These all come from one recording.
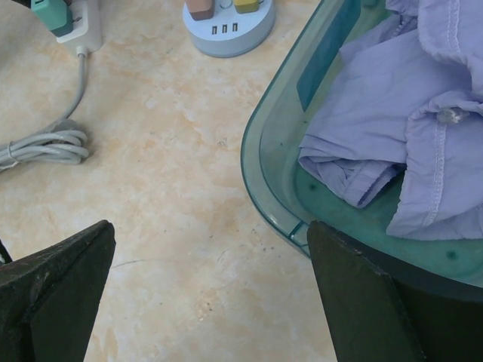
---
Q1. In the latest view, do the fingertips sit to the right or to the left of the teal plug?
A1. right

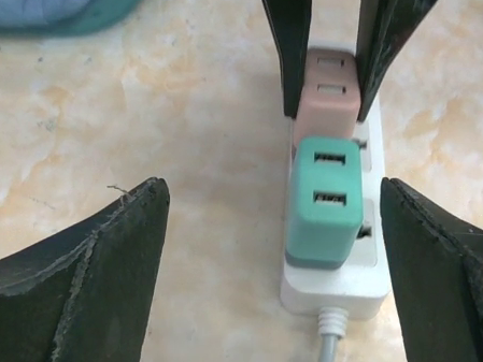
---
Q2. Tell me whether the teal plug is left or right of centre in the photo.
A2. right

